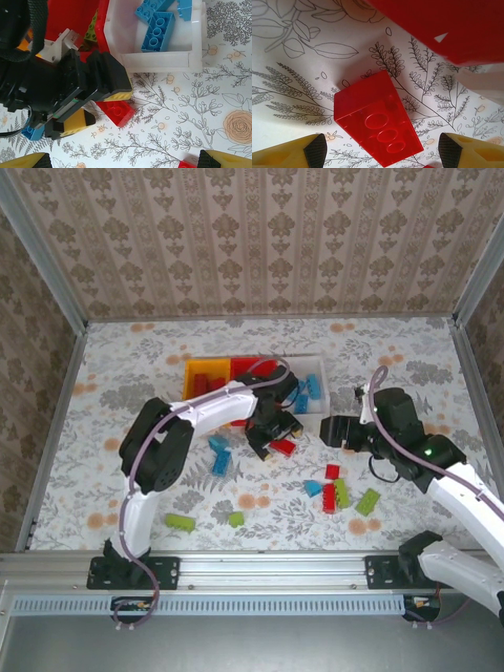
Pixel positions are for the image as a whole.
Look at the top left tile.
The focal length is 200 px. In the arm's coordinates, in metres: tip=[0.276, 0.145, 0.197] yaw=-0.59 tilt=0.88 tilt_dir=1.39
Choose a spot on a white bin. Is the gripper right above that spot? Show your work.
White bin: at (156, 60)
Where the gripper would land: (188, 157)
Error right in the picture ≈ -0.017 m
Error up in the picture ≈ 0.120 m
Picture right, in the arm's axes = (cos(yaw), sin(yaw)) = (cos(-0.59), sin(-0.59)) = (0.831, -0.556)
Picture up, in the arm's axes = (-sin(yaw), cos(yaw)) = (0.556, 0.831)
Move = error right × picture right + error up × picture up = -0.017 × (0.831, -0.556) + 0.120 × (0.556, 0.831) = (0.053, 0.109) m
Goal = tip + move = (0.276, 0.145) + (0.053, 0.109) = (0.329, 0.254) m
Distance to move = √(0.053² + 0.109²) = 0.121 m
Lined up (within 0.02 m)? 0.121 ≥ 0.02, so no
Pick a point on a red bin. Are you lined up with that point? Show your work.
Red bin: at (78, 9)
Where the gripper would land: (188, 157)
Error right in the picture ≈ -0.169 m
Error up in the picture ≈ 0.276 m
Picture right, in the arm's axes = (cos(yaw), sin(yaw)) = (cos(-0.59), sin(-0.59)) = (0.831, -0.556)
Picture up, in the arm's axes = (-sin(yaw), cos(yaw)) = (0.556, 0.831)
Move = error right × picture right + error up × picture up = -0.169 × (0.831, -0.556) + 0.276 × (0.556, 0.831) = (0.013, 0.323) m
Goal = tip + move = (0.276, 0.145) + (0.013, 0.323) = (0.289, 0.468) m
Distance to move = √(0.013² + 0.323²) = 0.323 m
Lined up (within 0.02 m)? 0.323 ≥ 0.02, so no
